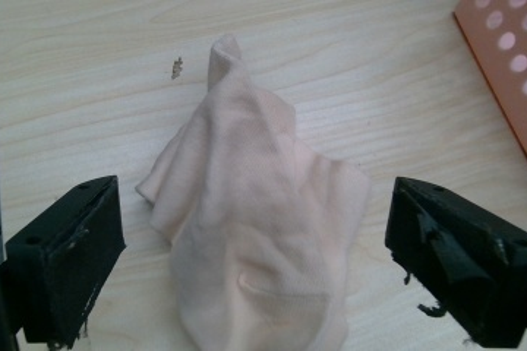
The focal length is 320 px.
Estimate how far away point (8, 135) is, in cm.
18.1
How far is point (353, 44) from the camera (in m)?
0.20
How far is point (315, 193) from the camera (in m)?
0.17
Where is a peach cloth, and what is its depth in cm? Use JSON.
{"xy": [259, 220], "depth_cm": 14.1}
